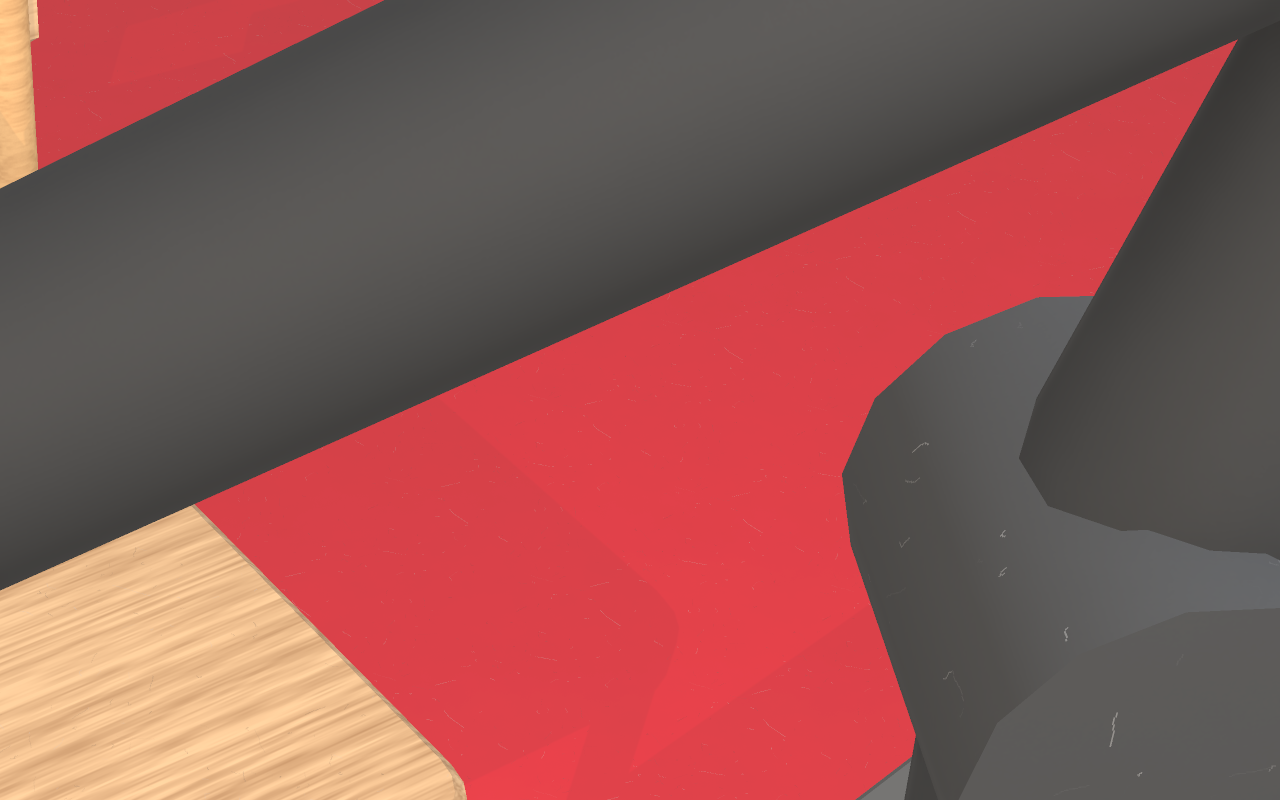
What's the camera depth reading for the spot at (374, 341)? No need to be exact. The spot at (374, 341) sits 16 inches from the camera.
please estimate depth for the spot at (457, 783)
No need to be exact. Looking through the camera, the spot at (457, 783) is about 52 inches away.
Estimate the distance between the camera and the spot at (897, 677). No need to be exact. The camera sees the spot at (897, 677) at a depth of 18 inches.
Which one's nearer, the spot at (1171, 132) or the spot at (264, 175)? Looking at the spot at (1171, 132) and the spot at (264, 175), the camera sits closer to the spot at (264, 175).
